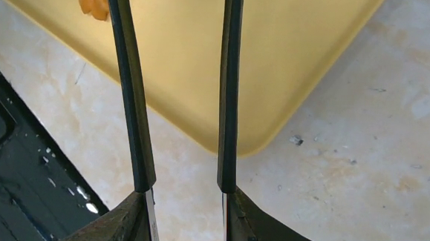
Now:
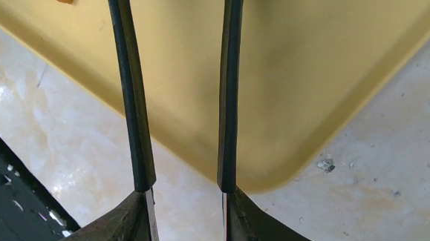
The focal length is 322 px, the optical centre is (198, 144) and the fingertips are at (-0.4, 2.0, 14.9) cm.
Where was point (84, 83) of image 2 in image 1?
[111, 77]
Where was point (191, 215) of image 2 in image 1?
[192, 186]
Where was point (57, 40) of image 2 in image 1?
[93, 47]
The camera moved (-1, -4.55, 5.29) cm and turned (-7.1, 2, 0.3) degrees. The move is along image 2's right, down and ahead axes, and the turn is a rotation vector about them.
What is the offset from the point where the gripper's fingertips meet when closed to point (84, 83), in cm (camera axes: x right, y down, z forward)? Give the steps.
Same point in image 1: (111, 77)
Lens distortion: small
Corrected for the turn = (111, 77) rotated by (7.1, -2, -0.3) degrees = (95, 34)
Disparity in y = 34 - 83 = -49 px
Pixels from centre = 34 - 144 = -110 px
Depth = (focal length · move down - pixels from centre · move ahead) / disparity = (322 · (-4.55) - (-110) · 5.29) / (-49) = (-1465.1 - (-581.9)) / (-49) = -883.2 / (-49) = 18.0 cm
Right of the camera = (x - centre x) · depth / focal length = (84 - 198) · 18.0 / 322 = -6.4 cm
Down from the camera = (y - centre y) · depth / focal length = (83 - 144) · 18.0 / 322 = -3.4 cm
Offset = (right, down, depth) - fingertips = (-6.4, -3.4, 18.0) - (-0.4, 2.0, 14.9) = (-6.0, -5.4, 3.1) cm
Is that point where the fingertips would close? no
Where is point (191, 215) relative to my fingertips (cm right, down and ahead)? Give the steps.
Same point in image 1: (192, 186)
Lens distortion: small
Corrected for the turn = (192, 186) rotated by (7.1, -2, -0.3) degrees = (181, 146)
Disparity in y = 146 - 215 = -69 px
Pixels from centre = 146 - 144 = 2 px
Depth = (focal length · move down - pixels from centre · move ahead) / disparity = (322 · (-4.55) - 2 · 5.29) / (-69) = (-1465.1 - 10.58) / (-69) = -1475.68 / (-69) = 21.4 cm
Right of the camera = (x - centre x) · depth / focal length = (191 - 198) · 21.4 / 322 = -0.5 cm
Down from the camera = (y - centre y) · depth / focal length = (215 - 144) · 21.4 / 322 = 4.7 cm
Offset = (right, down, depth) - fingertips = (-0.5, 4.7, 21.4) - (-0.4, 2.0, 14.9) = (-0.1, 2.7, 6.5) cm
Is that point where the fingertips would close? no
